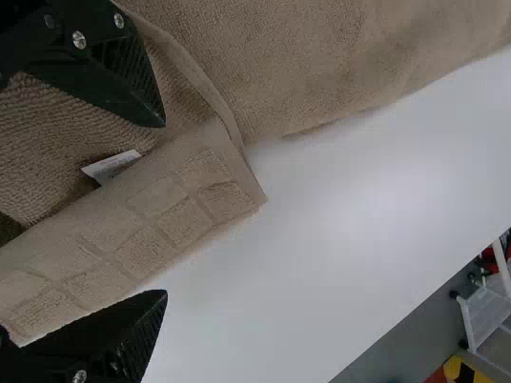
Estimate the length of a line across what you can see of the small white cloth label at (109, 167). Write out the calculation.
Real size ≈ 2.8 cm
Edges: (91, 177), (138, 153)
Size in the image = sqrt((138 - 91)^2 + (177 - 153)^2) = 53 px
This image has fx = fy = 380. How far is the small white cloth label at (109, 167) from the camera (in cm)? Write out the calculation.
Distance from the camera = focal length * real size / size in the image = 380 * 2.8 / 53 = 20.1 cm
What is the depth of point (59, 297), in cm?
21.7
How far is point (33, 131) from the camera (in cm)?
18.2
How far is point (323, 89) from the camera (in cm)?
25.2
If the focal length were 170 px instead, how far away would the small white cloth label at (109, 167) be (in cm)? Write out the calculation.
Distance from the camera = focal length * real size / size in the image = 170 * 2.8 / 53 = 9.0 cm
